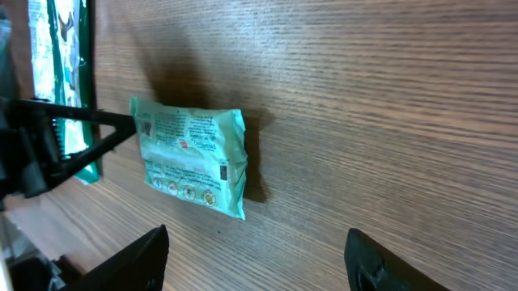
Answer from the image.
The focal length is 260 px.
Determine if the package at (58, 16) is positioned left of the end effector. Yes.
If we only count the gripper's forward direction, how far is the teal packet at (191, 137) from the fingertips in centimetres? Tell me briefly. 9.9 centimetres.
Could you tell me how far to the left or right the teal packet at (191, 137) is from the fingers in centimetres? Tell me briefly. Close to 4.7 centimetres left.
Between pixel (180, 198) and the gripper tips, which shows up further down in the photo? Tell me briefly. The gripper tips are further down in the photo.
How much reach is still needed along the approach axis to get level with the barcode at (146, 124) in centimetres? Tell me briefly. Something like 12.9 centimetres.
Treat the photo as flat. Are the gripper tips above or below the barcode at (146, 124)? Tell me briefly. The gripper tips appear below the barcode at (146, 124) in the photo.
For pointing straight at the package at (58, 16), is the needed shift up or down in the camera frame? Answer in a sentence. Camera frame says up.
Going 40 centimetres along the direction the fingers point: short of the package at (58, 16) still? No.
